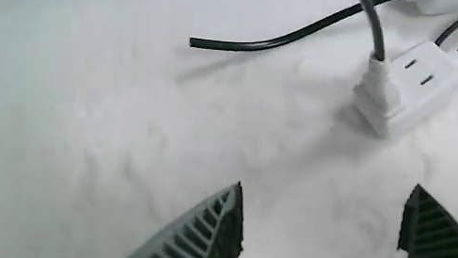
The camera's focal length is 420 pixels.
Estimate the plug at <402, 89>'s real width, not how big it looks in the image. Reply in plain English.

To fit around the plug at <402, 89>, the fingers should spread 3.2 centimetres.

